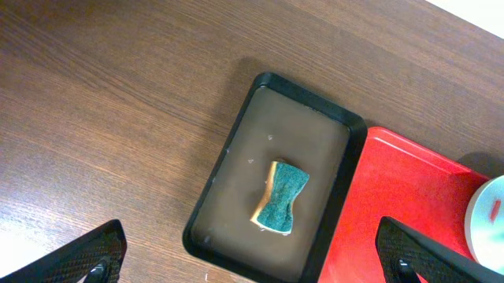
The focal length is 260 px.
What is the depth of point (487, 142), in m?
0.472
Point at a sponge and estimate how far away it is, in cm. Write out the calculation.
Position in the image: (287, 178)
Edges: (269, 229), (290, 165)
Span in the image = sqrt((290 - 269)^2 + (229 - 165)^2) = 67 px
Actual span: about 9.5 cm
Distance from the camera = focal length * actual span / span in the image = 260 * 9.5 / 67 = 36.9 cm
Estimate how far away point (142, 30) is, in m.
0.392
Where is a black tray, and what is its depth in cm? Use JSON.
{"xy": [268, 79], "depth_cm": 39.2}
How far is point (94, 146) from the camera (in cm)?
34.8
